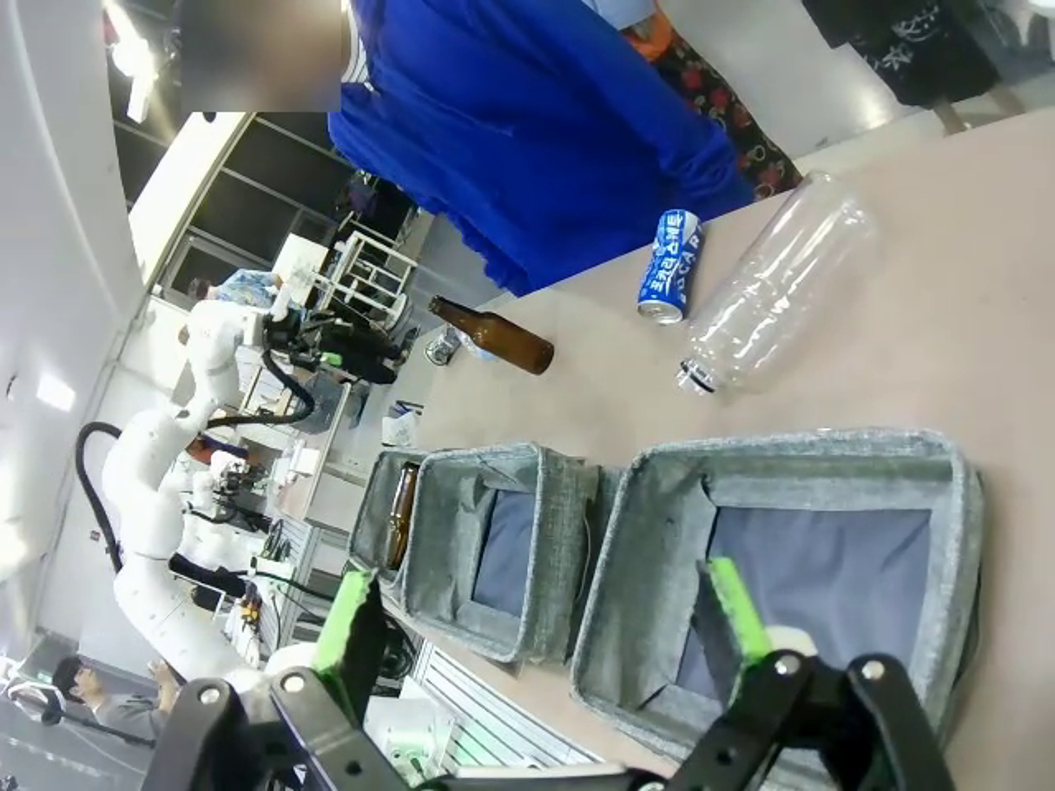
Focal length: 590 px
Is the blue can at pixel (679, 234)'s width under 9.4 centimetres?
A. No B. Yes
B. Yes
